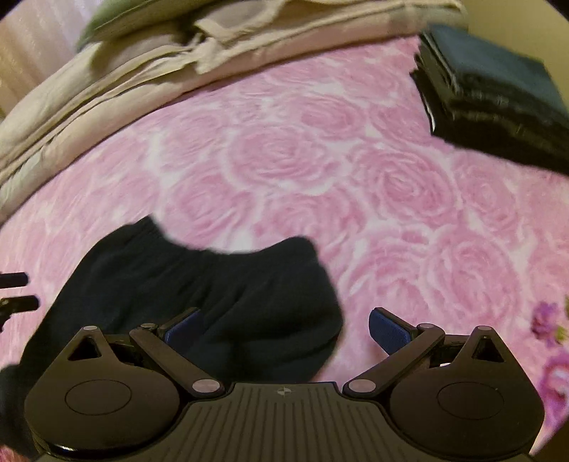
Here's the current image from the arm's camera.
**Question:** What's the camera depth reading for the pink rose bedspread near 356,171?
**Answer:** about 28.1 cm

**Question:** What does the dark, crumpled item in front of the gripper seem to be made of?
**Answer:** Soft fabric

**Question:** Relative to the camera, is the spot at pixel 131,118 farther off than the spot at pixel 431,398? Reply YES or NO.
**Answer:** YES

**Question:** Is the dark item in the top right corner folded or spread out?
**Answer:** It is folded into a stack of layers.

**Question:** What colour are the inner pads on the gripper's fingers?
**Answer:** The pads are blue.

